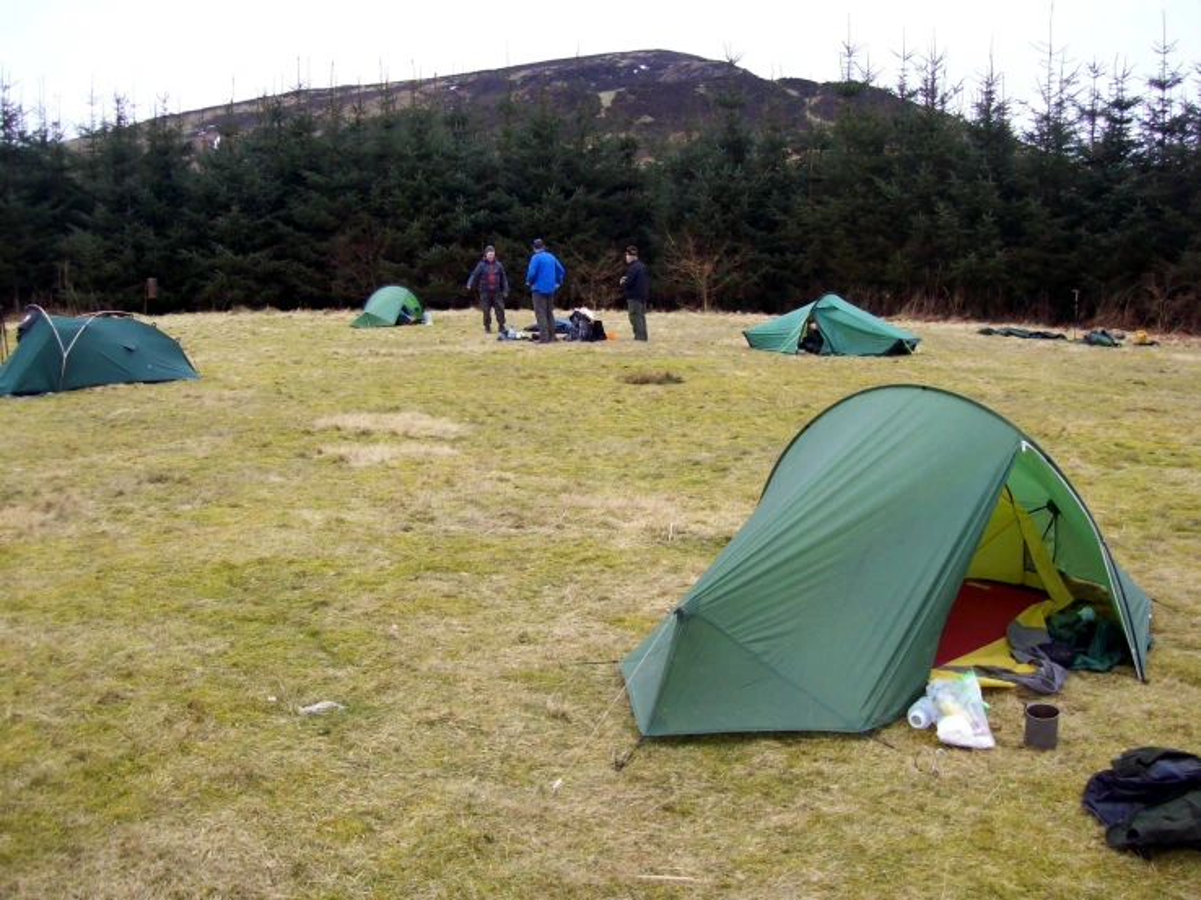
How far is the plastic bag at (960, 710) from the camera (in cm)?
419.1
